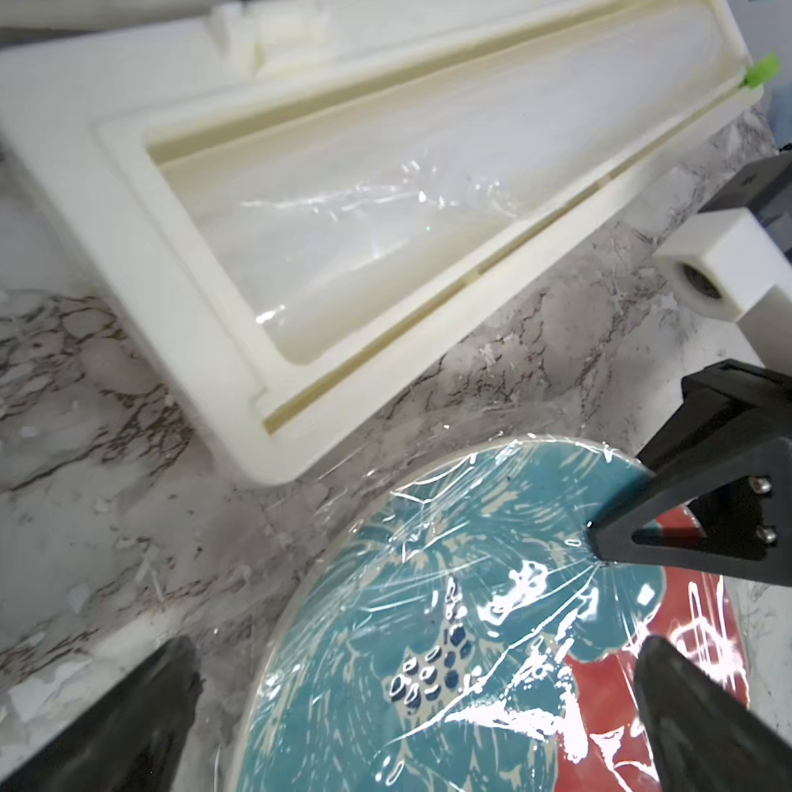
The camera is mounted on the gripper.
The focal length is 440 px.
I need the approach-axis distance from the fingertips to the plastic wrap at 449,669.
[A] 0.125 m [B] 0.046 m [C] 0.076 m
[B]
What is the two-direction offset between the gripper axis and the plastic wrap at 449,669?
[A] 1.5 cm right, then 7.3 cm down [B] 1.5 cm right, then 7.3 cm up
[A]
